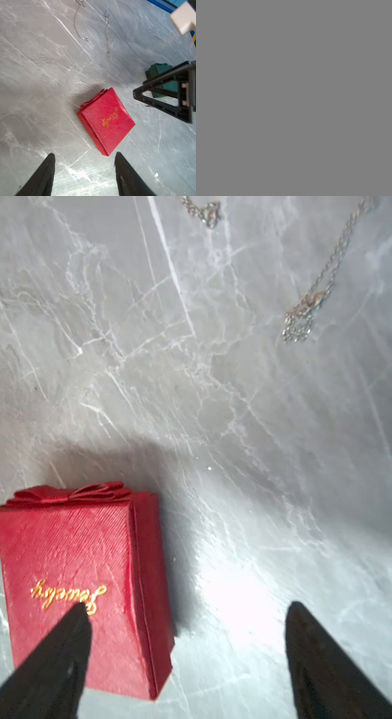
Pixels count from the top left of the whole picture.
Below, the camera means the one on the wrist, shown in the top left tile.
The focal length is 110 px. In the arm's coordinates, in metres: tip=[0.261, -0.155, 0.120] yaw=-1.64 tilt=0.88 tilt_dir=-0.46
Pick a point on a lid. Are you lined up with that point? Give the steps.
Lid: pixel (107, 120)
Where the gripper would land, going straight down: (59, 146)
Offset right in the image ~ 0.074 m
Offset up in the image ~ 0.040 m
Image right, in the arm's axes = (cos(yaw), sin(yaw)) = (cos(-1.64), sin(-1.64)) = (-0.069, -0.998)
Image up, in the arm's axes = (-sin(yaw), cos(yaw)) = (0.998, -0.069)
Move = offset right * image right + offset up * image up = 0.074 * (-0.069, -0.998) + 0.040 * (0.998, -0.069) = (0.035, -0.077) m
Target = tip + move = (0.261, -0.155) + (0.035, -0.077) = (0.296, -0.232) m
Length of the move = sqrt(0.035**2 + (-0.077)**2) = 0.085 m
Lined up (within 0.02 m)? 0.085 >= 0.02, so no
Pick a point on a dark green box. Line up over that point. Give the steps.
Dark green box: pixel (156, 69)
Where the gripper would land, going straight down: (59, 146)
Offset right in the image ~ 0.247 m
Offset up in the image ~ 0.180 m
Image right, in the arm's axes = (cos(yaw), sin(yaw)) = (cos(-1.64), sin(-1.64)) = (-0.069, -0.998)
Image up, in the arm's axes = (-sin(yaw), cos(yaw)) = (0.998, -0.069)
Move = offset right * image right + offset up * image up = 0.247 * (-0.069, -0.998) + 0.180 * (0.998, -0.069) = (0.163, -0.259) m
Target = tip + move = (0.261, -0.155) + (0.163, -0.259) = (0.424, -0.414) m
Length of the move = sqrt(0.163**2 + (-0.259)**2) = 0.306 m
Lined up before the move (within 0.02 m)? 0.306 >= 0.02, so no
